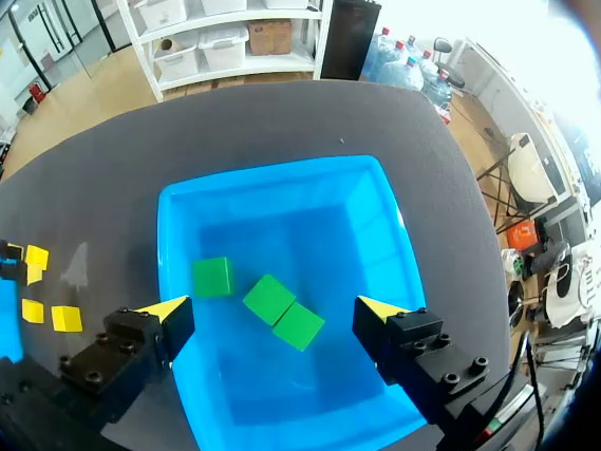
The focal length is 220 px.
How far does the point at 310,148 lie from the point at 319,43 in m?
1.258

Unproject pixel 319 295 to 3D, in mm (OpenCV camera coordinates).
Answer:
(17, 62, 192)

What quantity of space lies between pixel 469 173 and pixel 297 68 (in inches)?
51.18

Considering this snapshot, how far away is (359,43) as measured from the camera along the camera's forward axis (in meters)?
1.041

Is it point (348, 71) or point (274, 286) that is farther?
point (348, 71)

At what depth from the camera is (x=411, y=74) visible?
0.933 meters

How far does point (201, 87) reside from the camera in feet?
3.814

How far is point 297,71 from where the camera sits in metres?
1.184

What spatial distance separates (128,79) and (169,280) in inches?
93.32

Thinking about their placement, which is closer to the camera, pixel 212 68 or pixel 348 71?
pixel 212 68

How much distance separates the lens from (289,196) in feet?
0.600

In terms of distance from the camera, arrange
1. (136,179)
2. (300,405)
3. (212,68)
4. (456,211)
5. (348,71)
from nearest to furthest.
1. (300,405)
2. (136,179)
3. (456,211)
4. (212,68)
5. (348,71)

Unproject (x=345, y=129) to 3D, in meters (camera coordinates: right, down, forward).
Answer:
(0.060, -0.122, 0.263)

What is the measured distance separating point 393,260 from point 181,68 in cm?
148.4

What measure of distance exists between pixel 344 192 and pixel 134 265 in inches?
8.80

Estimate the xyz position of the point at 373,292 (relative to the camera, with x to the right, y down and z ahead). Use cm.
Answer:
(6.7, 6.0, 19.0)

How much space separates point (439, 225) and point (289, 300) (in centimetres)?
20.0

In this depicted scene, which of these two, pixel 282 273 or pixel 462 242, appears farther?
pixel 462 242

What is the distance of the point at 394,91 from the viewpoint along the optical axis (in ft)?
1.008

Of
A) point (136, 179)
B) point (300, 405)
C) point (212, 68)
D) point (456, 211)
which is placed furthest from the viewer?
point (212, 68)

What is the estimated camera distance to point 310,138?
252 mm

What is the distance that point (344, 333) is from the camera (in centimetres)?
18.3

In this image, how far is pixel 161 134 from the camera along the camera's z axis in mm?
238
